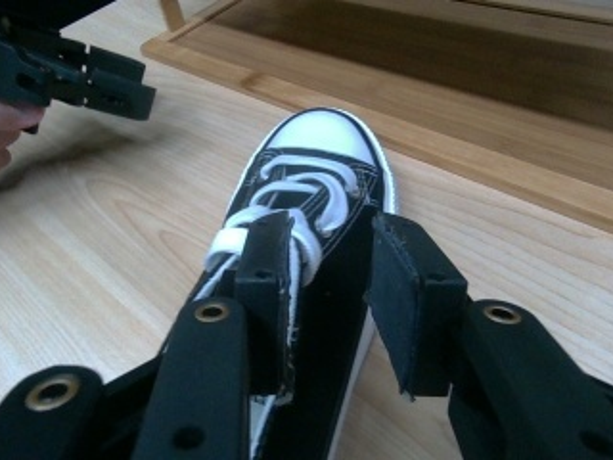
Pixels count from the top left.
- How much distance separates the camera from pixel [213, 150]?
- 304 millimetres
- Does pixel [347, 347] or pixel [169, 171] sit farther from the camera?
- pixel [169, 171]
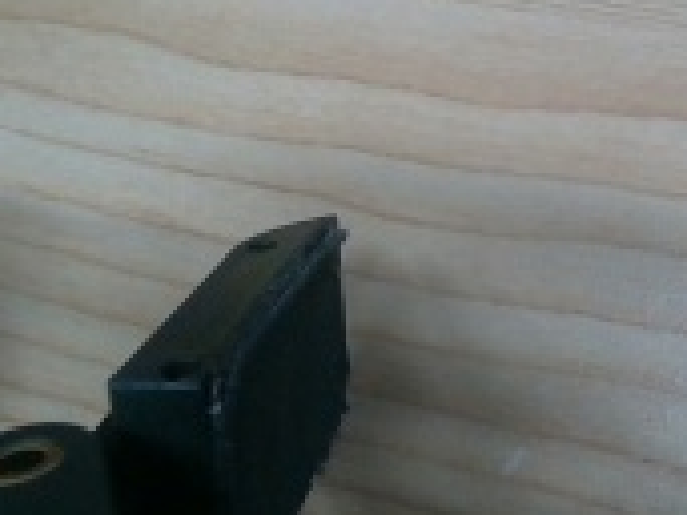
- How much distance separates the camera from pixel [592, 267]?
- 111 millimetres
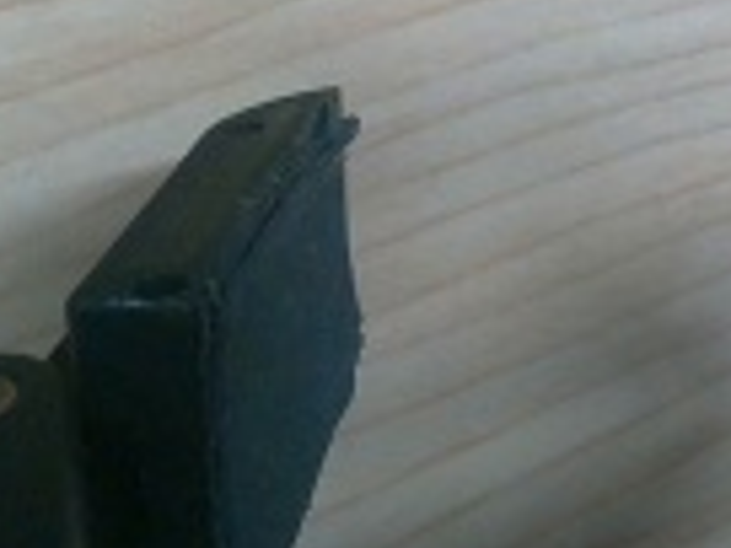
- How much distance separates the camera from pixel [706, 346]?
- 121 millimetres
